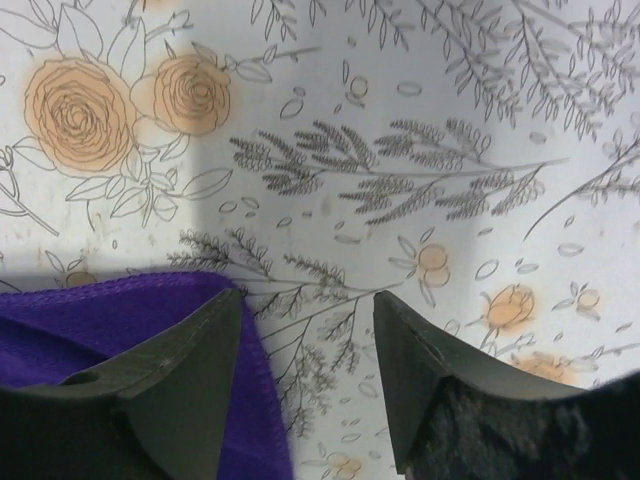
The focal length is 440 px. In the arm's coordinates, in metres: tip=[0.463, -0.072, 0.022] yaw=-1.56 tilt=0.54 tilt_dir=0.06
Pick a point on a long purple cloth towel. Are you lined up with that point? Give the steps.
Long purple cloth towel: at (19, 339)
Going straight down, the gripper lands at: (307, 273)
Offset right in the picture ≈ -0.118 m
Offset up in the picture ≈ -0.030 m
Picture right, in the arm's axes = (cos(yaw), sin(yaw)) = (cos(-1.56), sin(-1.56)) = (0.011, -1.000)
Picture up, in the arm's axes = (-sin(yaw), cos(yaw)) = (1.000, 0.011)
Move = offset right * picture right + offset up * picture up = -0.118 * (0.011, -1.000) + (-0.030) * (1.000, 0.011) = (-0.031, 0.118) m
Goal = tip + move = (0.463, -0.072) + (-0.031, 0.118) = (0.432, 0.046) m
Length of the move = sqrt((-0.031)^2 + 0.118^2) = 0.122 m
Lined up (within 0.02 m)? 0.122 >= 0.02, so no
